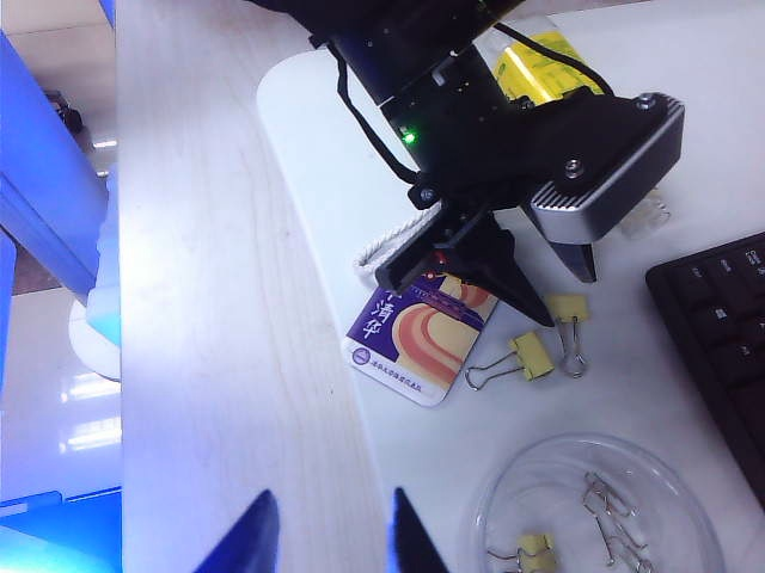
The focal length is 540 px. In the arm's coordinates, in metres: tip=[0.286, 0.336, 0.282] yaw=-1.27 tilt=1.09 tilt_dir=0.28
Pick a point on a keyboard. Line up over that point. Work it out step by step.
Keyboard: at (708, 293)
Going straight down, the gripper lands at: (349, 568)
Offset right in the picture: about 0.203 m
Offset up in the picture: about 0.148 m
Picture right, in the arm's axes = (cos(yaw), sin(yaw)) = (cos(-1.27), sin(-1.27)) = (0.296, -0.955)
Picture up, in the arm's axes = (-sin(yaw), cos(yaw)) = (0.955, 0.296)
Move = offset right * picture right + offset up * picture up = 0.203 * (0.296, -0.955) + 0.148 * (0.955, 0.296) = (0.201, -0.150) m
Goal = tip + move = (0.286, 0.336) + (0.201, -0.150) = (0.487, 0.186) m
Distance to move = sqrt(0.201^2 + (-0.150)^2) = 0.251 m
Lined up before moving (within 0.02 m)? 0.251 >= 0.02, so no
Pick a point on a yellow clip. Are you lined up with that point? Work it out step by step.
Yellow clip: at (527, 346)
Going straight down, the gripper lands at: (349, 568)
Offset right in the picture: about 0.097 m
Offset up in the picture: about 0.117 m
Picture right, in the arm's axes = (cos(yaw), sin(yaw)) = (cos(-1.27), sin(-1.27)) = (0.296, -0.955)
Picture up, in the arm's axes = (-sin(yaw), cos(yaw)) = (0.955, 0.296)
Move = offset right * picture right + offset up * picture up = 0.097 * (0.296, -0.955) + 0.117 * (0.955, 0.296) = (0.140, -0.058) m
Goal = tip + move = (0.286, 0.336) + (0.140, -0.058) = (0.426, 0.278) m
Distance to move = sqrt(0.140^2 + (-0.058)^2) = 0.152 m
Lined up (within 0.02 m)? 0.152 >= 0.02, so no
